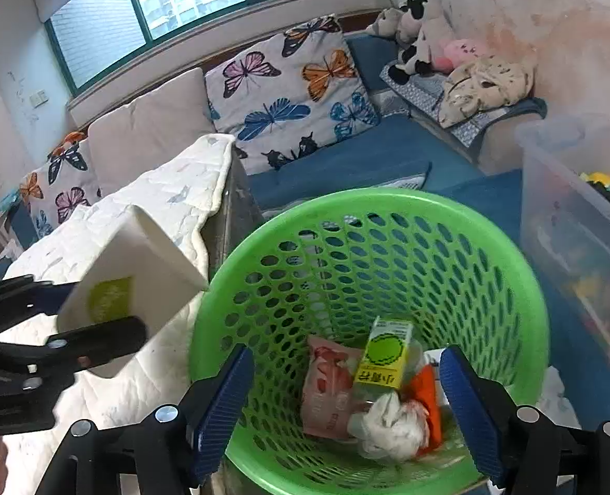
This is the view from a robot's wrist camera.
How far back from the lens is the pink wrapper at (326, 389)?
Around 12.9 inches.
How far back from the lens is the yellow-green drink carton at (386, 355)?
Around 13.5 inches.
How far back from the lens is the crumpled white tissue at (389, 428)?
Around 9.8 inches.
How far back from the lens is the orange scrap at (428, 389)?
Around 10.8 inches.
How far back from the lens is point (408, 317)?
Around 15.5 inches.
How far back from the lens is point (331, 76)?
Around 41.5 inches.
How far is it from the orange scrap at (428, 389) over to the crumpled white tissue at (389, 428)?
Around 2.3 inches.
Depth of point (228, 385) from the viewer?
Around 3.7 inches.
